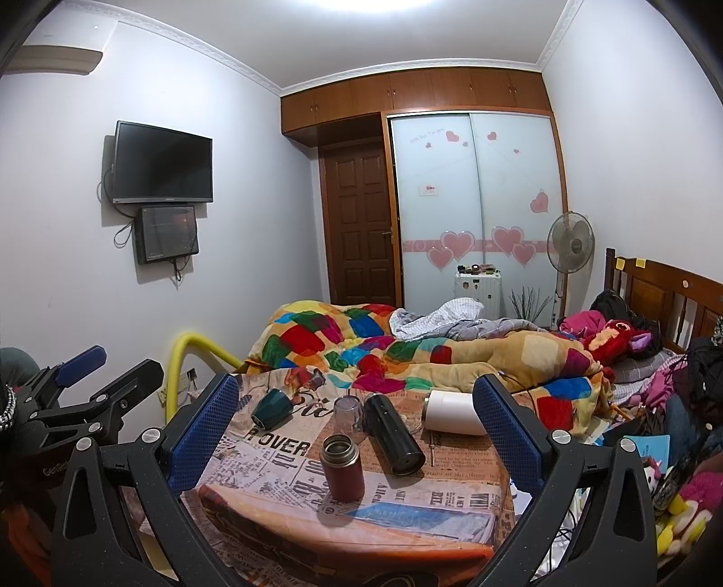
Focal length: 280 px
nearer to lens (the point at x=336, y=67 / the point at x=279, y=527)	point at x=279, y=527
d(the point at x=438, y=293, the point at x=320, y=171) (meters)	1.9
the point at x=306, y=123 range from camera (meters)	2.3
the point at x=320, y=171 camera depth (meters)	3.0
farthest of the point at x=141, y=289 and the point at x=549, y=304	point at x=549, y=304
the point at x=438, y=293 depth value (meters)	2.3
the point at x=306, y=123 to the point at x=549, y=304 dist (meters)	2.7
